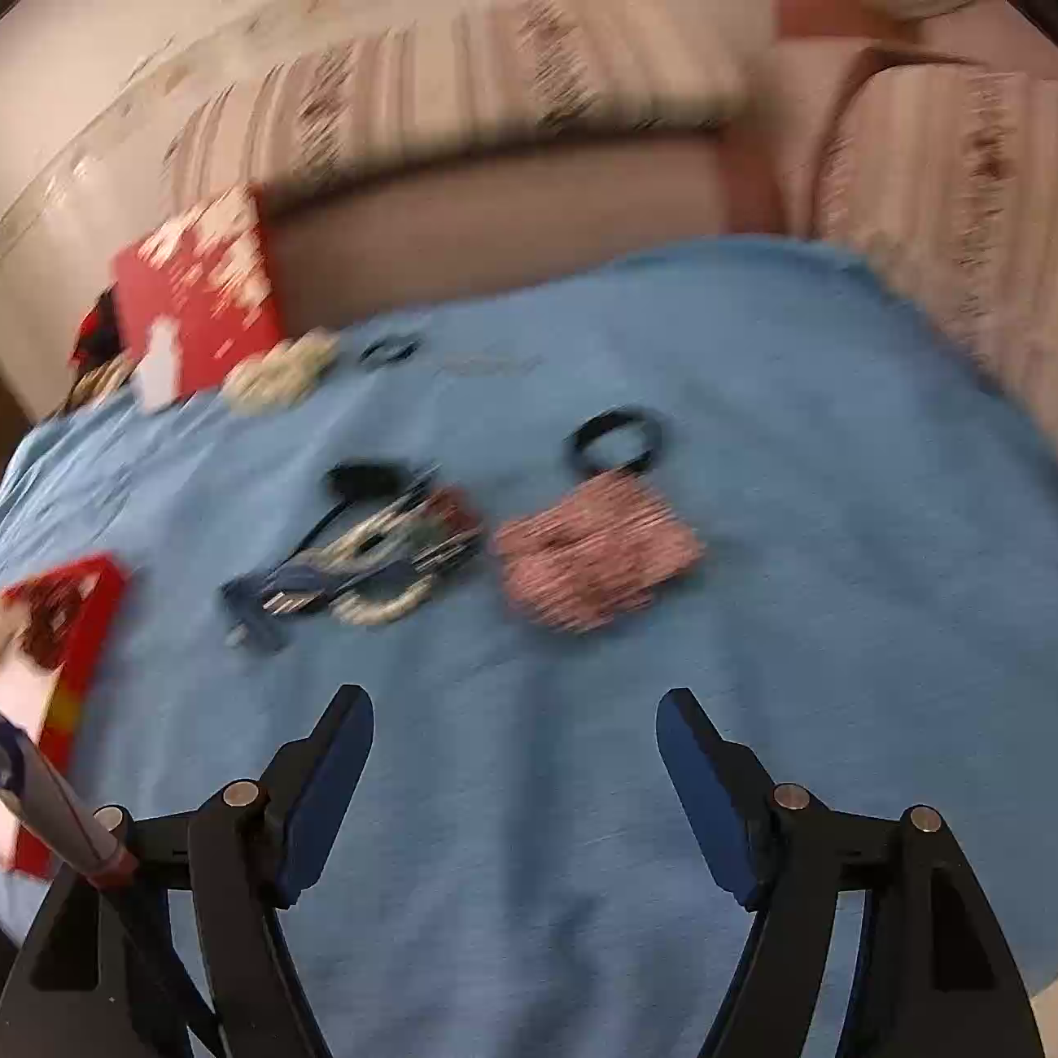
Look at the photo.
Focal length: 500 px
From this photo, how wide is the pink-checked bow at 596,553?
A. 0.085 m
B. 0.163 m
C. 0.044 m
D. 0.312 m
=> A
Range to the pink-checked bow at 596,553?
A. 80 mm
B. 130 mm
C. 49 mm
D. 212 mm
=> D
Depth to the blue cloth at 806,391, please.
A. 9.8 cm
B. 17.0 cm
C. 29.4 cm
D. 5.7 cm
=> C
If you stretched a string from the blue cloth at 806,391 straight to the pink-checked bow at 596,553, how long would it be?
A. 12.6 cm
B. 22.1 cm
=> B
